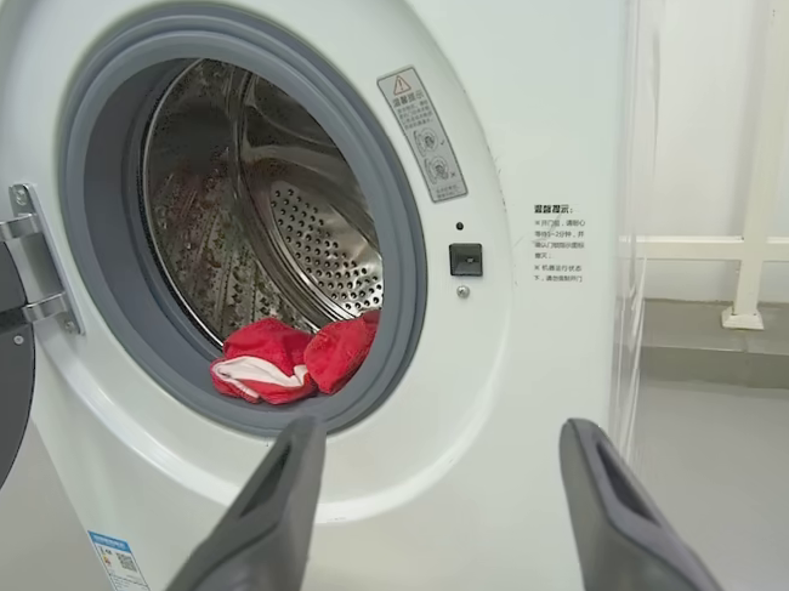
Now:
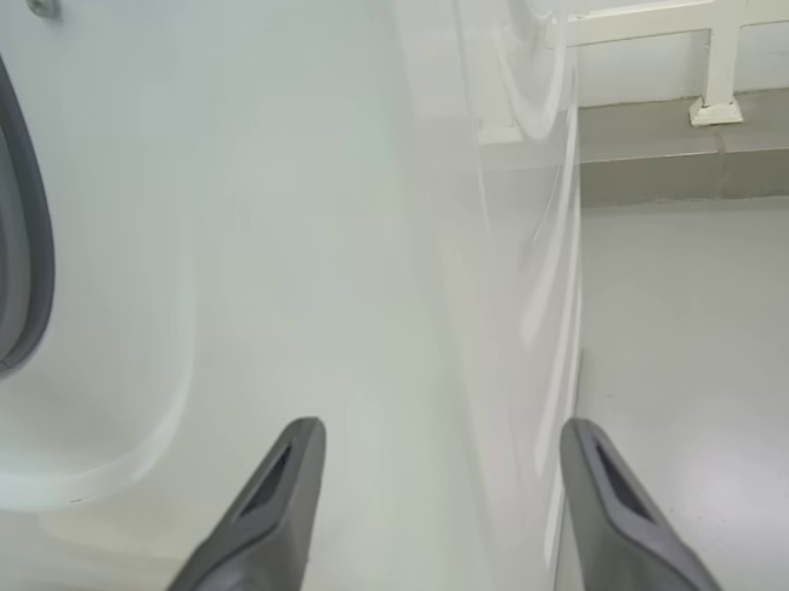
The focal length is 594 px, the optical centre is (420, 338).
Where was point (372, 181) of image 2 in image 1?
[588, 381]
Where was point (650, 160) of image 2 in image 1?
[690, 350]
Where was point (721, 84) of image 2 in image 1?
[747, 299]
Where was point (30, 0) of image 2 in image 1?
[458, 291]
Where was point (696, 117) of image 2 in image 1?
[726, 320]
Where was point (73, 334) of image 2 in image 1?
[389, 422]
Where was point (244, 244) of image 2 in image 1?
[524, 395]
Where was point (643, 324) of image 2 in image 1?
[679, 476]
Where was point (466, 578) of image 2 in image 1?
[579, 586]
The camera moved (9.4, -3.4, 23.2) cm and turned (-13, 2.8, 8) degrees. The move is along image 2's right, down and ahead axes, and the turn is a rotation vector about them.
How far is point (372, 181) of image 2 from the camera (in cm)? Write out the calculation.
In image 1: (588, 381)
Lens distortion: small
With the camera's turn undone = (588, 381) rotated by (13, -2.8, -8) degrees = (554, 224)
Disparity in x = 554 − 372 = 182 px
Pixels from centre = 554 − 420 = 134 px
Depth = (focal length × move right − pixels from centre × move ahead) ÷ disparity = (594 × 9.4 − 134 × 23.2) ÷ 182 = (5583.6 − 3108.8) ÷ 182 = 2474.8 ÷ 182 = 13.6 cm
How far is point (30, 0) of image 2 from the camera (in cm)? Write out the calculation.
In image 1: (458, 291)
Lens distortion: too large to triangulate
Depth ≈ 14.6 cm
